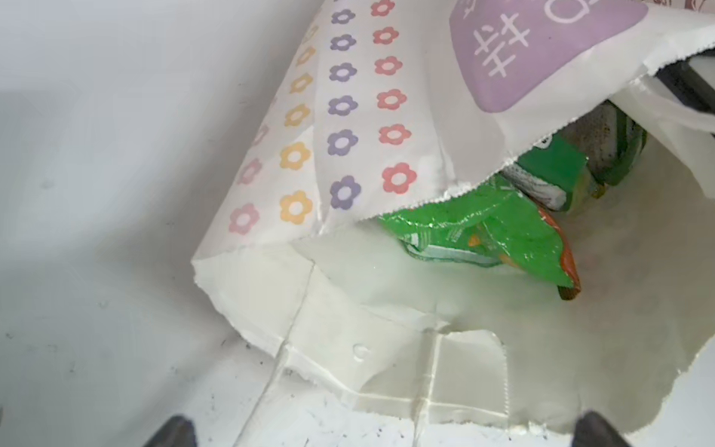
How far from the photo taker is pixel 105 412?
0.249m

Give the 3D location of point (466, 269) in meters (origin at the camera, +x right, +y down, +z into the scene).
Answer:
(0.072, 0.026, 0.340)

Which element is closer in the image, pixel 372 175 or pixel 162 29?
pixel 372 175

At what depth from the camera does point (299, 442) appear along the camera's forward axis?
0.274 metres

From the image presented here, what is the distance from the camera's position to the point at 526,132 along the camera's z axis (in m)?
0.180

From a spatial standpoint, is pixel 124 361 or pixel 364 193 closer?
pixel 364 193

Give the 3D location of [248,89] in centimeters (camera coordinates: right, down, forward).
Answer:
(-7.7, -9.1, 35.8)

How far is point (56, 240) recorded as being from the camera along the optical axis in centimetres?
27.1

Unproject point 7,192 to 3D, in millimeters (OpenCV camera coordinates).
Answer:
(-181, -17, 272)

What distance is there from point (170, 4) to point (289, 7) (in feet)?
0.311

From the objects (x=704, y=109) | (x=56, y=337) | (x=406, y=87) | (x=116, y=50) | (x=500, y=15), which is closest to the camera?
(x=704, y=109)

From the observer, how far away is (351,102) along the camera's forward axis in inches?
9.05

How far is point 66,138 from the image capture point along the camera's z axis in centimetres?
29.6

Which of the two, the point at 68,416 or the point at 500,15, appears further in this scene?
the point at 68,416

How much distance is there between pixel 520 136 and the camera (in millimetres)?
180

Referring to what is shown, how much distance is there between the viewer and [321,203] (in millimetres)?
208

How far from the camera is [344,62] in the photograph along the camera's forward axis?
24.8cm

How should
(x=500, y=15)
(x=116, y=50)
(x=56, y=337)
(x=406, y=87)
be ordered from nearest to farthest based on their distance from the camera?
(x=500, y=15), (x=406, y=87), (x=56, y=337), (x=116, y=50)

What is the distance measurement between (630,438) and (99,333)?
1.076ft

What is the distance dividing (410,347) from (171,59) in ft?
0.778

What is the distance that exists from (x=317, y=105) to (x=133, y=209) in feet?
0.421

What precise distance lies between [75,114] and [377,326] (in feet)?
0.695

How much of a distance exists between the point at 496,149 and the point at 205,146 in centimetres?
20.6
